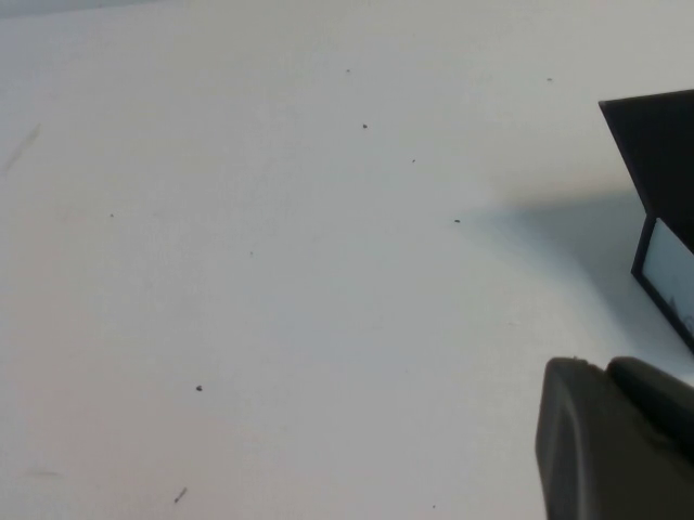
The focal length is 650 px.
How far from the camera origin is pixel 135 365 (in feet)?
0.995

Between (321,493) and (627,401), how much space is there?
169mm

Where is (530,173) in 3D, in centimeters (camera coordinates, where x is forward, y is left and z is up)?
(37.9, -10.8, 5.5)

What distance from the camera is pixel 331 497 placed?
24.1 centimetres

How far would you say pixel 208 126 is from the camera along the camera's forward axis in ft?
1.536

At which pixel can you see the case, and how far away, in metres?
(662,207), 0.268 metres

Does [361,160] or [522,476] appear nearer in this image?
[522,476]

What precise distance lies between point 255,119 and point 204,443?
27.0cm

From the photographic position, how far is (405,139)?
0.425 meters

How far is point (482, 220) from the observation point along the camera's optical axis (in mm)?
353

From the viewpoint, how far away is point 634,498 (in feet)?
0.226

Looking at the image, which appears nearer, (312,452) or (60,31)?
(312,452)

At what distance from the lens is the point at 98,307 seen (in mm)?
337

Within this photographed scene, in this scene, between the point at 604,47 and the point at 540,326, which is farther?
the point at 604,47

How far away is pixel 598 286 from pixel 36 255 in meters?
0.302

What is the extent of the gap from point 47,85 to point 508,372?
1.525 ft

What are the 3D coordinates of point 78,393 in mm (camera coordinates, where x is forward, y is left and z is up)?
(294, 118, -56)

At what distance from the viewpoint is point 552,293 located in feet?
1.001
